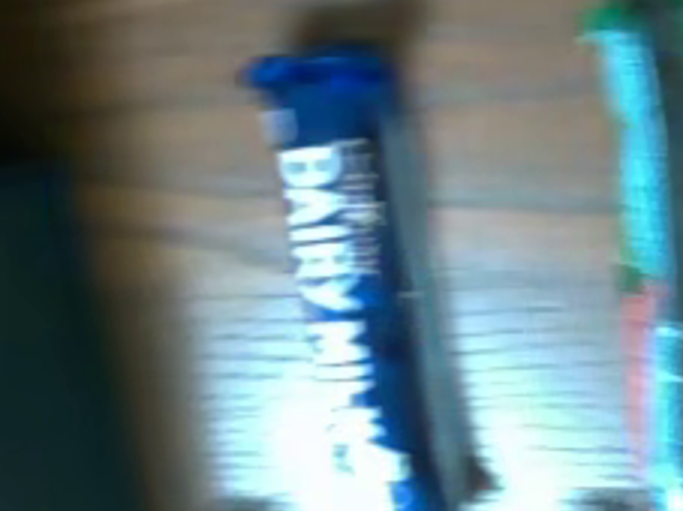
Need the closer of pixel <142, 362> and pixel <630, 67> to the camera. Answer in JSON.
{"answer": "pixel <630, 67>"}
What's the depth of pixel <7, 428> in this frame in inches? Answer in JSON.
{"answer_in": 10.4}
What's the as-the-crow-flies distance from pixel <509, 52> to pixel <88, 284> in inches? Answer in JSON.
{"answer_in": 5.6}
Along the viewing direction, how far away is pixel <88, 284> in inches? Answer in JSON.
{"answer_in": 11.6}
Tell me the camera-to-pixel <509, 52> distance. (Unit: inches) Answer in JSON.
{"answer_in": 9.1}
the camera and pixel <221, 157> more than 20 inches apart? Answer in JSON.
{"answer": false}
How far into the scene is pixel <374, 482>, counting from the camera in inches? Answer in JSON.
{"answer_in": 9.7}
